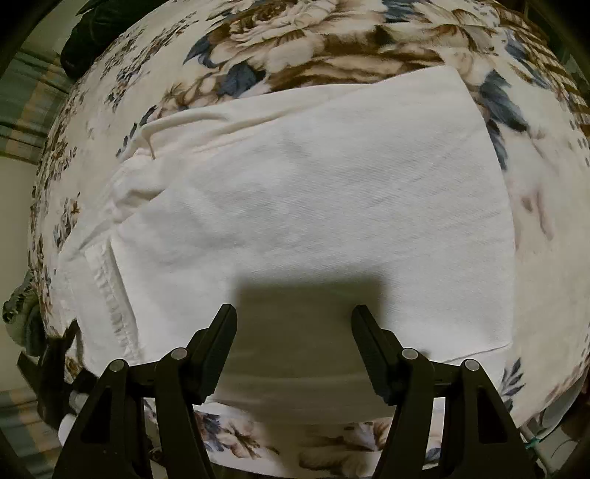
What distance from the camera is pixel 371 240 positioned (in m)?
0.111

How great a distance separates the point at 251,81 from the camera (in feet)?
0.502

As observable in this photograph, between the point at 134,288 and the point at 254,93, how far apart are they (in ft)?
0.648

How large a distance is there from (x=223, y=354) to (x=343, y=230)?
0.084 metres

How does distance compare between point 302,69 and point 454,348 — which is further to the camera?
point 302,69

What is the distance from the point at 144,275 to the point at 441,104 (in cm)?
24.7

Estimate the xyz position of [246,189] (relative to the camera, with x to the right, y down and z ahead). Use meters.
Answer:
(-0.027, -0.032, 0.118)

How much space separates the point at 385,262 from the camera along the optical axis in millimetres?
110

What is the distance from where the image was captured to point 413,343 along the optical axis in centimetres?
10.7

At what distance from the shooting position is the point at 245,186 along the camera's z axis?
117 millimetres

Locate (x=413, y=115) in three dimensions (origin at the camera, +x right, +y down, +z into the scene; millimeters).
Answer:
(62, -71, 93)

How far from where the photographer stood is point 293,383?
0.130 meters

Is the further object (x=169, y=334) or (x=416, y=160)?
(x=169, y=334)

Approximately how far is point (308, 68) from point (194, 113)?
98 mm

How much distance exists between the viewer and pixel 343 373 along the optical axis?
0.398 feet

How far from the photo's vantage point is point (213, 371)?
0.257 ft
